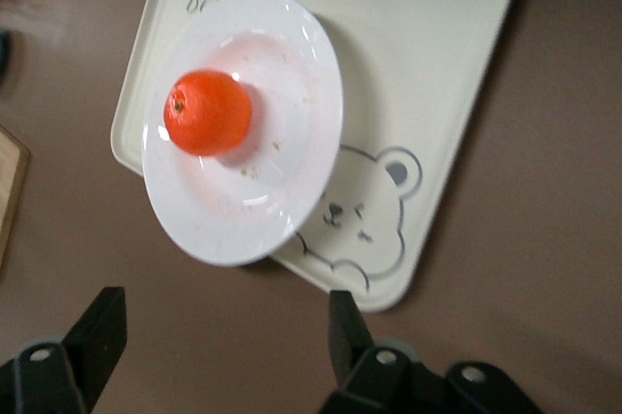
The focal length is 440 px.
Am I closer to the orange at column 207, row 111 or to the plate at column 290, row 202? Answer: the plate
